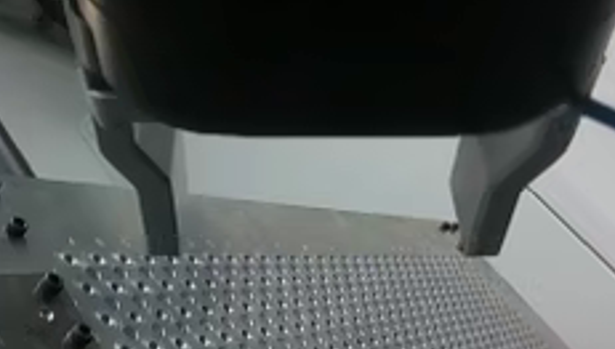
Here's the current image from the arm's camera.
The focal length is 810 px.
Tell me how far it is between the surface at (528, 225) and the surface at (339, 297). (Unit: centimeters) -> 85.5 cm
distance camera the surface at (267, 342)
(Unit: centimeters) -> 47.9 cm
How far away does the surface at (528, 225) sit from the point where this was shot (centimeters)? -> 138.0 cm
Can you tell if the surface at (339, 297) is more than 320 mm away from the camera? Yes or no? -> yes
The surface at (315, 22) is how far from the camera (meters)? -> 0.082 m
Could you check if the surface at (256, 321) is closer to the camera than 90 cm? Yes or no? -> yes
